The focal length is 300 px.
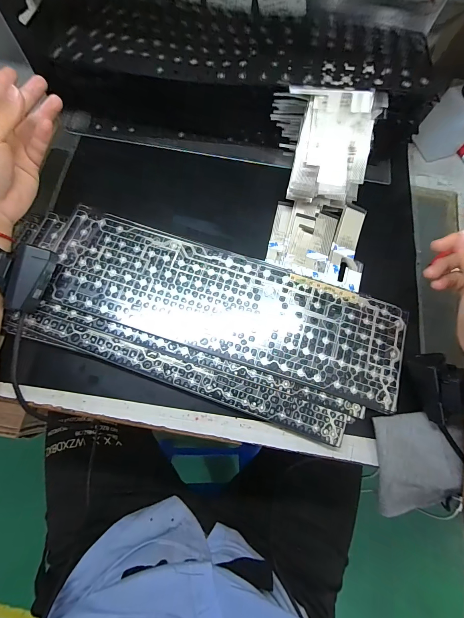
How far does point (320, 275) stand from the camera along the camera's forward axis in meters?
0.36

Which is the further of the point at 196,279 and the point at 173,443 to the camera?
the point at 173,443

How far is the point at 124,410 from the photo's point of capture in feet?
1.05

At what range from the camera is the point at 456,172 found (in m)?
0.45

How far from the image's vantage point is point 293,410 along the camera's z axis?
0.32 metres

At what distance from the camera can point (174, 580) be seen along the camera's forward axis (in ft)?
1.11

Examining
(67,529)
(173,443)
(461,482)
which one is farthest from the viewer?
(173,443)

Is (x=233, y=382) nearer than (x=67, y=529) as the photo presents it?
Yes

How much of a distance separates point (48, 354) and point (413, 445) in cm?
42.0

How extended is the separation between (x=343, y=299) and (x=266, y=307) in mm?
95

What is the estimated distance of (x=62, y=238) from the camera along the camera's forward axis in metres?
0.36

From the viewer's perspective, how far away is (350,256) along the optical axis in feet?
1.22

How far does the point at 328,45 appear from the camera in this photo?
0.33 meters

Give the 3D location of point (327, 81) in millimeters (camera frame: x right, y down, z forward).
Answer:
(101, -241, 313)

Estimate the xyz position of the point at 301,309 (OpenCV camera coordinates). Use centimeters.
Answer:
(8.2, 0.1, 34.6)

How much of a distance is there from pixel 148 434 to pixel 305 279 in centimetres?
44.5

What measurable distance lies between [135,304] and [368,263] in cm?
33.8

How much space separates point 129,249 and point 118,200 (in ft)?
0.28

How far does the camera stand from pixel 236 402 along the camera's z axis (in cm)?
31.7

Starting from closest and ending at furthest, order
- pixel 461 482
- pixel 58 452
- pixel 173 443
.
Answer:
pixel 461 482 < pixel 58 452 < pixel 173 443

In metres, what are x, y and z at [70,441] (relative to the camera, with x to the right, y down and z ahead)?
(-0.292, 0.240, 0.535)

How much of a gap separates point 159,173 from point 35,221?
0.547 feet

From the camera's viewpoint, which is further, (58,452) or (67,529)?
(58,452)
